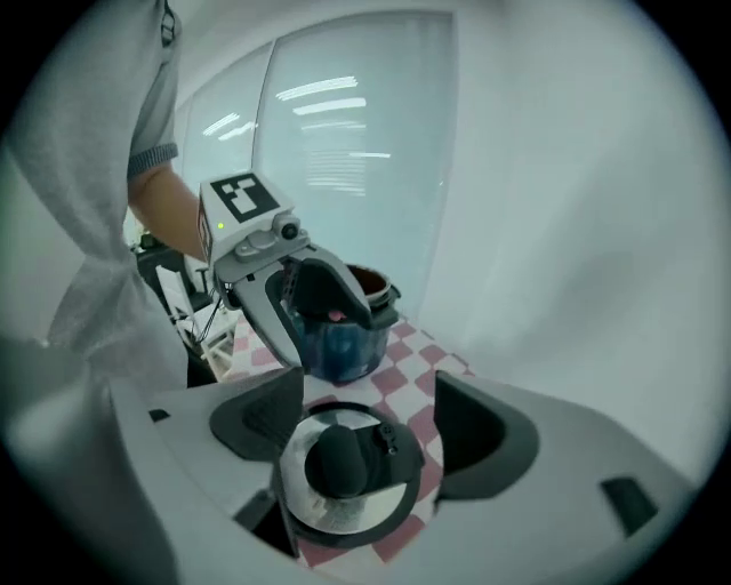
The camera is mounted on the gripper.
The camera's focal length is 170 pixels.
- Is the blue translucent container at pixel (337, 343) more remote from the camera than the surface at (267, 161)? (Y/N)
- N
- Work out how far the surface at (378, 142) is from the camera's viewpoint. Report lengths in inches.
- 24.5 inches
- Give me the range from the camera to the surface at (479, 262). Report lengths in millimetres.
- 688 millimetres
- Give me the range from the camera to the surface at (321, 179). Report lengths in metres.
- 0.748 metres
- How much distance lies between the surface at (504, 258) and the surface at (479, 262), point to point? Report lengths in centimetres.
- 12.8 centimetres
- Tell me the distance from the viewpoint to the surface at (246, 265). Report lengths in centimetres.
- 13.2 centimetres
